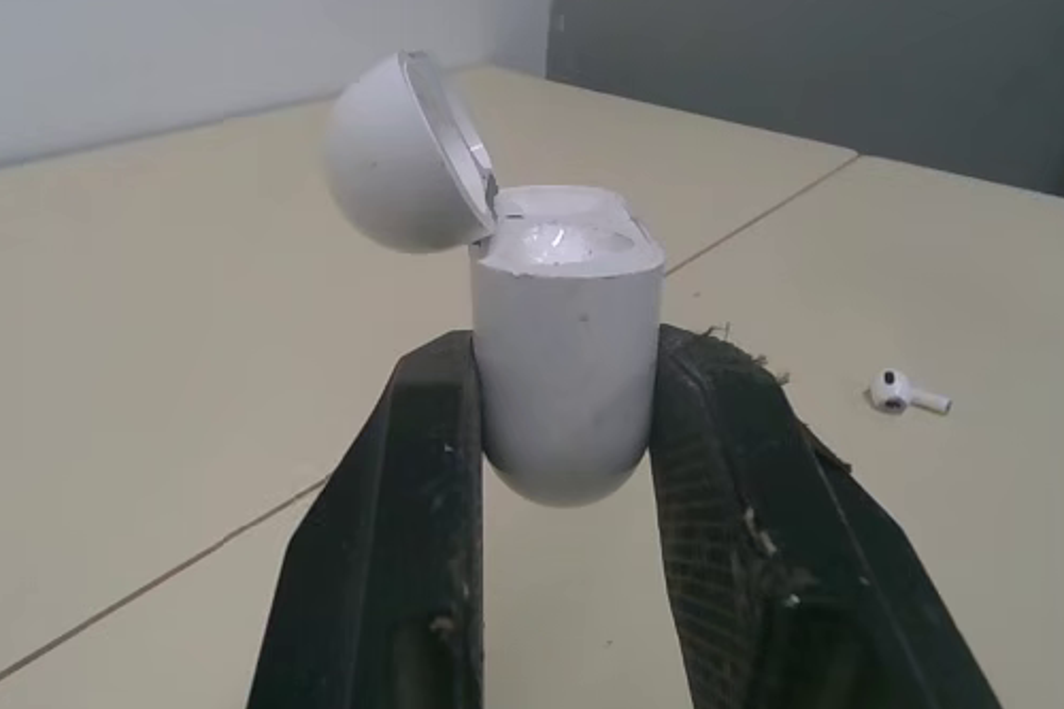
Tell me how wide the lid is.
1.6 cm.
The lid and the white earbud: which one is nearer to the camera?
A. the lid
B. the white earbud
A. the lid
